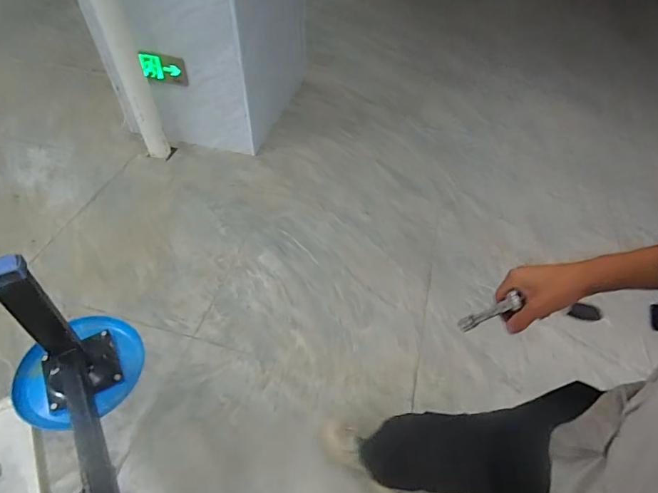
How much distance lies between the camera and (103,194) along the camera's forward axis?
5.618ft

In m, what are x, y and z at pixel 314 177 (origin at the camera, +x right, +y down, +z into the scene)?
(-0.072, -0.354, 2.025)

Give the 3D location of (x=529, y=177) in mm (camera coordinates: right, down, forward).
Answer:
(1095, -378, 2194)

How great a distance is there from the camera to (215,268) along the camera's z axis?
1.629m

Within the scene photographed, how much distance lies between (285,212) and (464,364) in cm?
97.4

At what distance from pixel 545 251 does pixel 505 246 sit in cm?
19.2

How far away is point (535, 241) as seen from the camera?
185.9 cm

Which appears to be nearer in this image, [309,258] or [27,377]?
[27,377]

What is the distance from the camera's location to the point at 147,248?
5.445ft

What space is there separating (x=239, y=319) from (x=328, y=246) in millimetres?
471

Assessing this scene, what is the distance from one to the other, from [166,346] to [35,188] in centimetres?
118.0

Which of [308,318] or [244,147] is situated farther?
[244,147]

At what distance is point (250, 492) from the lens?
1152mm

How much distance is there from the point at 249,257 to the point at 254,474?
2.601 feet

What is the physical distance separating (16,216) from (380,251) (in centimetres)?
165.1

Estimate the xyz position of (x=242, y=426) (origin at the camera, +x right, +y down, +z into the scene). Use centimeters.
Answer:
(-26.9, 55.5, 126.1)

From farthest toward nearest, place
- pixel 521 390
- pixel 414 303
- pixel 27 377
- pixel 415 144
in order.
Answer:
pixel 415 144
pixel 414 303
pixel 521 390
pixel 27 377

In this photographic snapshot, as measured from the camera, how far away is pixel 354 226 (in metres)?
1.797

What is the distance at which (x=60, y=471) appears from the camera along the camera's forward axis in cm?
117.8

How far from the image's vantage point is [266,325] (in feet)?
4.856

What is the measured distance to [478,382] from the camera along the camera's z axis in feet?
4.566

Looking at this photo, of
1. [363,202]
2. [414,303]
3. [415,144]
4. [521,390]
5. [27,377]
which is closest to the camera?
[27,377]

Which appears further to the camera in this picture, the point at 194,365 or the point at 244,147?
the point at 244,147
